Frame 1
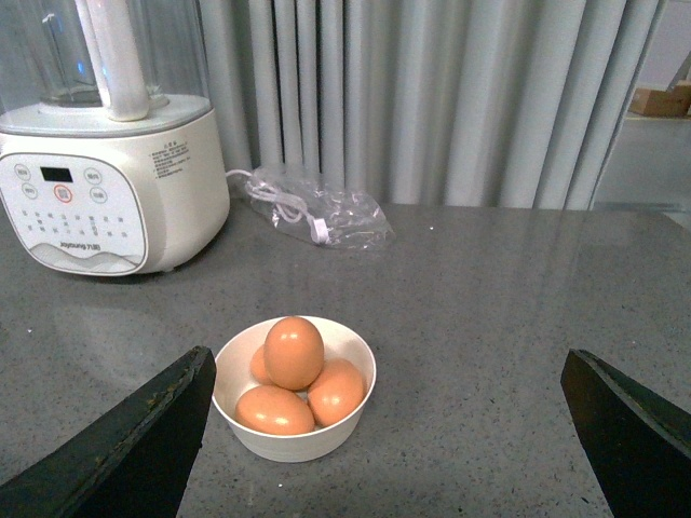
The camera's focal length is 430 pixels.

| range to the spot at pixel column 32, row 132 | 400 mm. |
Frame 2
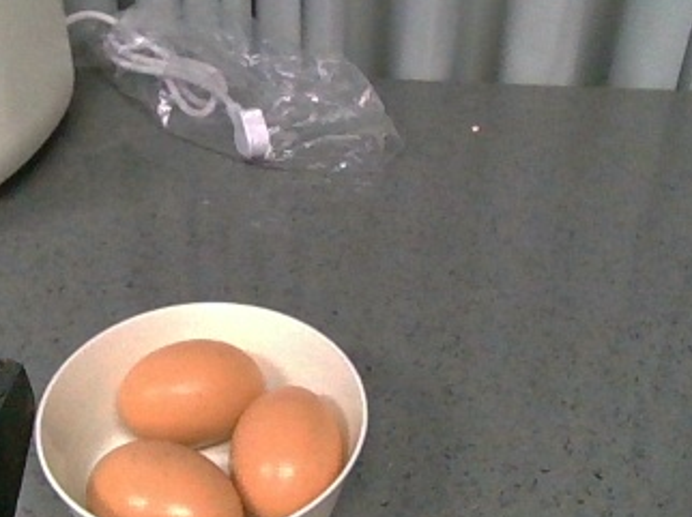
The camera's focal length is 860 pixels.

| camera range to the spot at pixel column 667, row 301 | 462 mm. |
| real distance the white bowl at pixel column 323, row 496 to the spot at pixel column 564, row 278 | 233 mm. |
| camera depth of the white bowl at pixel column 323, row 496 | 293 mm. |
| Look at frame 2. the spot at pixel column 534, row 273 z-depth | 479 mm. |
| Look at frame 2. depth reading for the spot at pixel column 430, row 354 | 417 mm. |
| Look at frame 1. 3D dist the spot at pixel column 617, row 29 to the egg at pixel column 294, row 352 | 587 mm. |
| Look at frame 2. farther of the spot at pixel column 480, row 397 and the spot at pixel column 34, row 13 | The spot at pixel column 34, row 13. |
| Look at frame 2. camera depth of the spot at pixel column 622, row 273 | 483 mm. |
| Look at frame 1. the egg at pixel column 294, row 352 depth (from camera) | 297 mm. |
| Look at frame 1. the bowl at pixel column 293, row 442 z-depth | 275 mm. |
